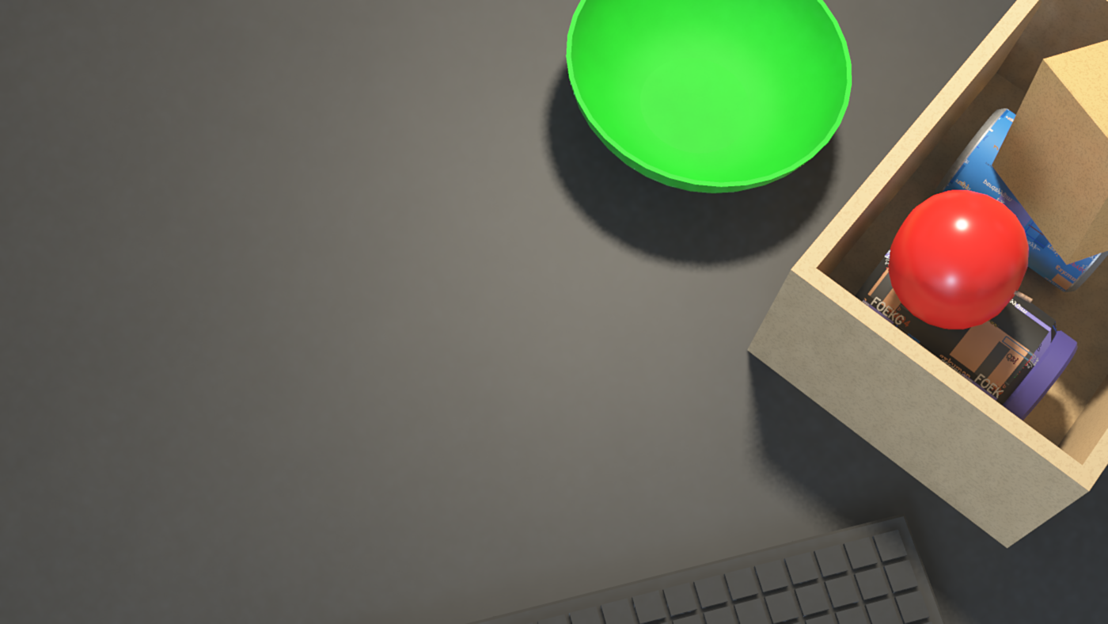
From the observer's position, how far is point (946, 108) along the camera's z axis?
0.882 meters

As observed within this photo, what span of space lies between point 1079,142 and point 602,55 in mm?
319

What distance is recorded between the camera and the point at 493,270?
945 mm

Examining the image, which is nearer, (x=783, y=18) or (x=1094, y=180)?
(x=1094, y=180)

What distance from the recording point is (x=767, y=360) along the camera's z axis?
93.0 cm

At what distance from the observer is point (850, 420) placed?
914mm

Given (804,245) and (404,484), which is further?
(804,245)

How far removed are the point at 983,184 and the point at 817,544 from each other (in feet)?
0.834

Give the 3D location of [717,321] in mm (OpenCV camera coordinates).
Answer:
(106, 6, 944)

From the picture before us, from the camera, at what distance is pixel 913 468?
2.967ft

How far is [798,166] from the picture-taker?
92.7 centimetres

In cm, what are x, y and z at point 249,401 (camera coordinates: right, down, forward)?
(-18.6, 5.5, 89.5)

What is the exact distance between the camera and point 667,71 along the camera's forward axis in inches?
39.90

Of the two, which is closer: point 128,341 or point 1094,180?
point 1094,180

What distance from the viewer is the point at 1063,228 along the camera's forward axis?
2.875ft

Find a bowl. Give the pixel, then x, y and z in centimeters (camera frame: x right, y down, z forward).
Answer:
[710, 86], at (10.8, -15.6, 101.1)

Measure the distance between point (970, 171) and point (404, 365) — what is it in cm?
37.9

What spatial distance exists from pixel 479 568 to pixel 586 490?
8.1 centimetres
